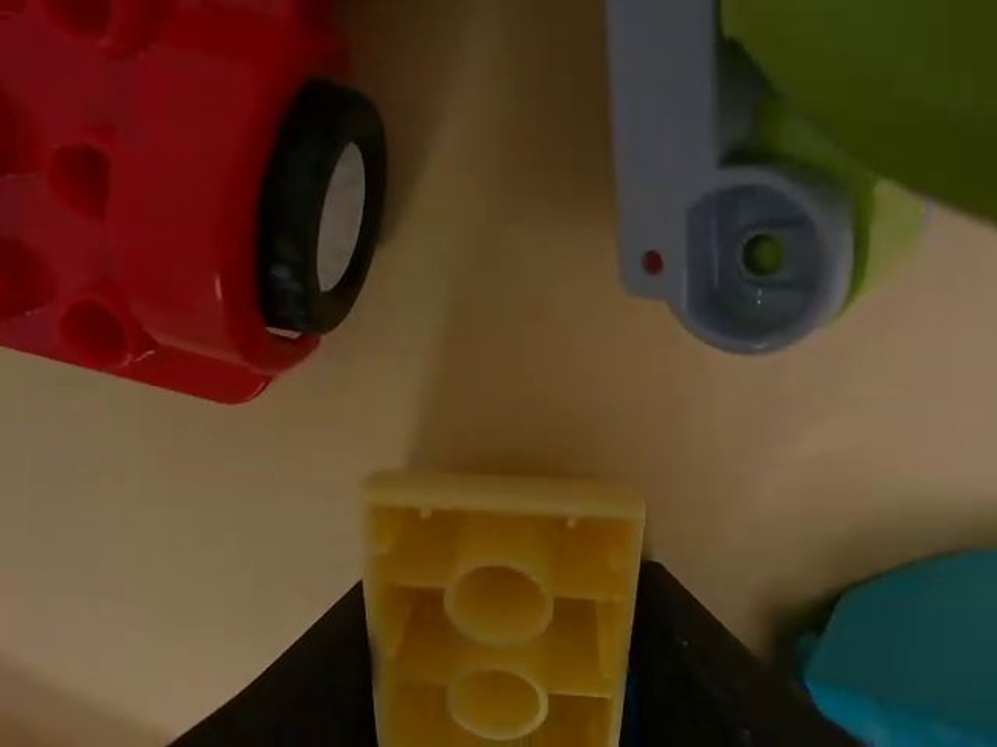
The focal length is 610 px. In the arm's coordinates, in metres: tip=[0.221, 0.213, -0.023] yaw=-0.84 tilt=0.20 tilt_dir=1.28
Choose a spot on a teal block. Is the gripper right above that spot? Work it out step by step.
Teal block: pixel (912, 646)
Spot straight below the gripper: (515, 599)
Error right in the image ≈ 0.054 m
Error up in the image ≈ 0.004 m
Image right, in the arm's axes = (cos(yaw), sin(yaw)) = (cos(-0.84), sin(-0.84)) = (0.667, -0.745)
Image up, in the arm's axes = (-sin(yaw), cos(yaw)) = (0.745, 0.667)
Move = error right × image right + error up × image up = 0.054 × (0.667, -0.745) + 0.004 × (0.745, 0.667) = (0.039, -0.038) m
New position = tip + move = (0.221, 0.213) + (0.039, -0.038) = (0.260, 0.175) m
Distance to move = √(0.039² + (-0.038)²) = 0.054 m
Lined up (within 0.02 m)? 0.054 ≥ 0.02, so no
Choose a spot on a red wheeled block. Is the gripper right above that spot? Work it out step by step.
Red wheeled block: pixel (172, 203)
Spot straight below the gripper: (515, 599)
Error right in the image ≈ -0.027 m
Error up in the image ≈ 0.060 m
Image right, in the arm's axes = (cos(yaw), sin(yaw)) = (cos(-0.84), sin(-0.84)) = (0.667, -0.745)
Image up, in the arm's axes = (-sin(yaw), cos(yaw)) = (0.745, 0.667)
Move = error right × image right + error up × image up = -0.027 × (0.667, -0.745) + 0.060 × (0.745, 0.667) = (0.027, 0.060) m
New position = tip + move = (0.221, 0.213) + (0.027, 0.060) = (0.248, 0.273) m
Distance to move = √(0.027² + 0.060²) = 0.066 m
Lined up (within 0.02 m)? 0.066 ≥ 0.02, so no
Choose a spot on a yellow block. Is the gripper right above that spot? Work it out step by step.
Yellow block: pixel (502, 615)
Spot straight below the gripper: (515, 599)
Error right in the image ≈ 0.000 m
Error up in the image ≈ 0.011 m (measured parallel to the ground, though from here the point appears below the landing spot)
Image right, in the arm's axes = (cos(yaw), sin(yaw)) = (cos(-0.84), sin(-0.84)) = (0.667, -0.745)
Image up, in the arm's axes = (-sin(yaw), cos(yaw)) = (0.745, 0.667)
Move = error right × image right + error up × image up = 0.000 × (0.667, -0.745) + 0.011 × (0.745, 0.667) = (0.008, 0.007) m
New position = tip + move = (0.221, 0.213) + (0.008, 0.007) = (0.229, 0.220) m
Distance to move = √(0.008² + 0.007²) = 0.011 m
Lined up (within 0.02 m)? 0.011 < 0.02, so yes
